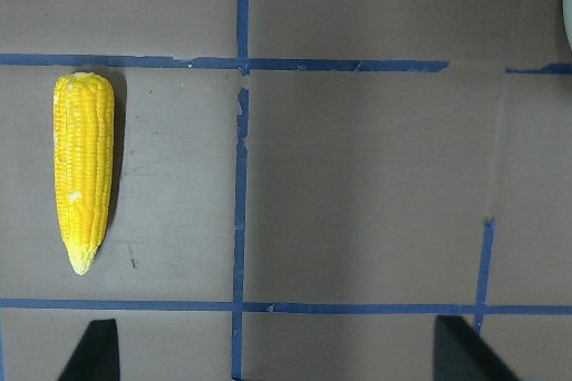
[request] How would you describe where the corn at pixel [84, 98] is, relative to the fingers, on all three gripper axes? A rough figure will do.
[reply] Move 14 cm left, 6 cm up and 27 cm forward.
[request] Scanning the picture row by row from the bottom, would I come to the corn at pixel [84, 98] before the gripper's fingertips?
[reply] No.
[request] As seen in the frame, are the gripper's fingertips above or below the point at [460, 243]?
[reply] The gripper's fingertips appear below the point at [460, 243] in the frame.
